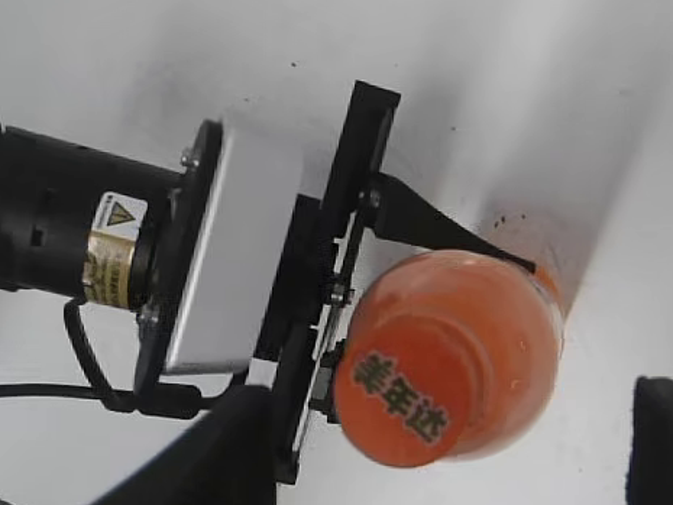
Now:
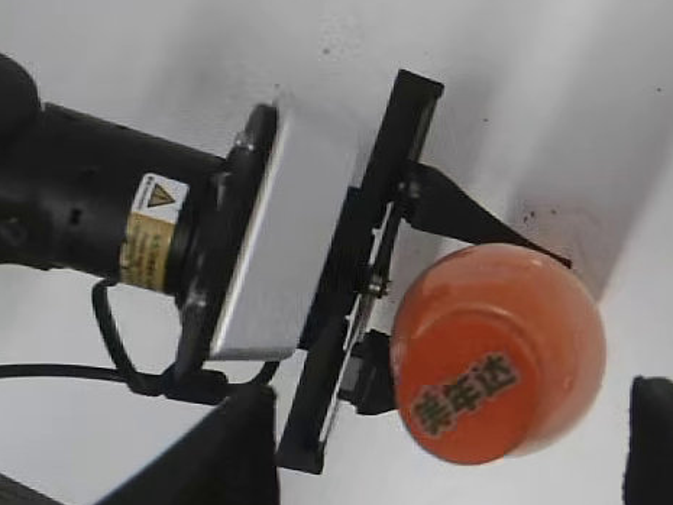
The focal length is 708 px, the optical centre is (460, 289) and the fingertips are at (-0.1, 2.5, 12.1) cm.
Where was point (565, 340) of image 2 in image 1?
[506, 346]
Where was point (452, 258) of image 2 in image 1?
[402, 268]
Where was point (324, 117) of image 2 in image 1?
[273, 132]
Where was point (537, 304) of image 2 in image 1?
[478, 312]
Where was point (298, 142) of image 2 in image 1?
[242, 157]
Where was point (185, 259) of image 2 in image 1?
[148, 276]
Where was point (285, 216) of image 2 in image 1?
[233, 230]
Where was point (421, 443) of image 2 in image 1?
[360, 448]
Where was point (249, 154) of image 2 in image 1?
[195, 170]
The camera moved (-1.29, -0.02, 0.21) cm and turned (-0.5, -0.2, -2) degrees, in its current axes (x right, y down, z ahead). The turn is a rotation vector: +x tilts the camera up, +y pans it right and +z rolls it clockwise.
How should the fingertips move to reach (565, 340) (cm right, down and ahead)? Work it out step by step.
Match in image 1: (506, 346)
Lens distortion: small
Corrected for the turn = (506, 346) rotated by (0.5, 0.2, 2) degrees = (507, 341)
Disparity in x = 507 - 565 = -58 px
Pixels from centre = 507 - 460 = 47 px
Depth = (focal length * move right - pixels from centre * move ahead) / disparity = (708 * (-1.29) - 47 * 0.21) / (-58) = (-913.32 - 9.87) / (-58) = -923.19 / (-58) = 15.9 cm
Right of the camera = (x - centre x) * depth / focal length = (565 - 460) * 15.9 / 708 = 2.4 cm
Down from the camera = (y - centre y) * depth / focal length = (340 - 289) * 15.9 / 708 = 1.1 cm
From the fingertips = (right, down, depth) - fingertips = (2.4, 1.1, 15.9) - (-0.1, 2.5, 12.1) = (2.5, -1.4, 3.8) cm
Would the fingertips close on that exact spot? no
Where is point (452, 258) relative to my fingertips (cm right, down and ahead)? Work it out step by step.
Match in image 1: (402, 268)
Lens distortion: small
Corrected for the turn = (402, 268) rotated by (0.5, 0.2, 2) degrees = (405, 260)
Disparity in x = 405 - 452 = -47 px
Pixels from centre = 405 - 460 = -55 px
Depth = (focal length * move right - pixels from centre * move ahead) / disparity = (708 * (-1.29) - (-55) * 0.21) / (-47) = (-913.32 - (-11.55)) / (-47) = -901.77 / (-47) = 19.2 cm
Right of the camera = (x - centre x) * depth / focal length = (452 - 460) * 19.2 / 708 = -0.2 cm
Down from the camera = (y - centre y) * depth / focal length = (258 - 289) * 19.2 / 708 = -0.8 cm
From the fingertips = (right, down, depth) - fingertips = (-0.2, -0.8, 19.2) - (-0.1, 2.5, 12.1) = (-0.1, -3.3, 7.1) cm
Would the fingertips close on that exact spot? no
